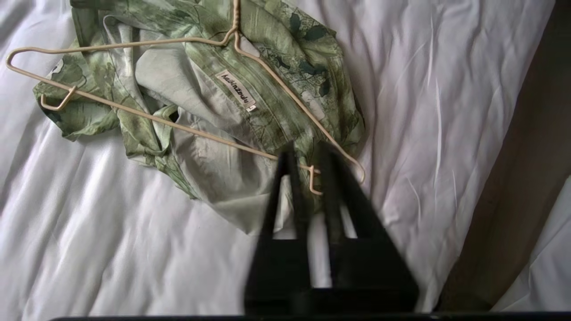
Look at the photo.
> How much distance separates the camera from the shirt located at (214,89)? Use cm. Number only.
31.0
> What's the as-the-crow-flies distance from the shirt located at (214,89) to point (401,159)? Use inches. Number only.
11.1
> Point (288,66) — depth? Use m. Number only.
0.338
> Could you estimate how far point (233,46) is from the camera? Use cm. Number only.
33.3
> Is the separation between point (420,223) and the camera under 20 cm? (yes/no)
no
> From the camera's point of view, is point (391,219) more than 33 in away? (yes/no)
no
